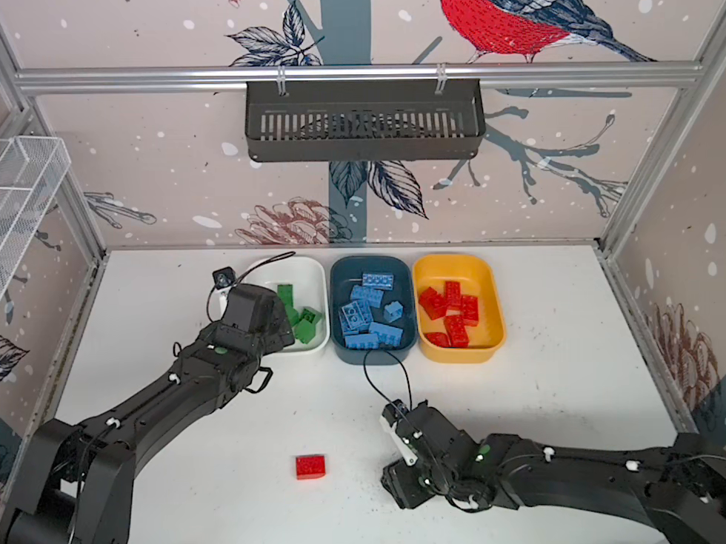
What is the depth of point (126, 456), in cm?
46.2
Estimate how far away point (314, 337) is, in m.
1.07
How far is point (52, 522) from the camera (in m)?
0.46
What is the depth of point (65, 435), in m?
0.47
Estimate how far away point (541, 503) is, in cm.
59.3
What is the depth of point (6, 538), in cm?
45.8
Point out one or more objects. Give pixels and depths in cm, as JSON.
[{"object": "red lego", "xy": [309, 467], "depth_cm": 89.3}, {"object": "blue lego upper pile", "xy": [386, 282], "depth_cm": 115.1}]
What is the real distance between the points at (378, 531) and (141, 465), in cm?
47.6
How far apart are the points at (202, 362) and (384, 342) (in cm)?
49.0
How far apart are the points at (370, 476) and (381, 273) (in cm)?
43.5
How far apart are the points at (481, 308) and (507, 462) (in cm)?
52.2
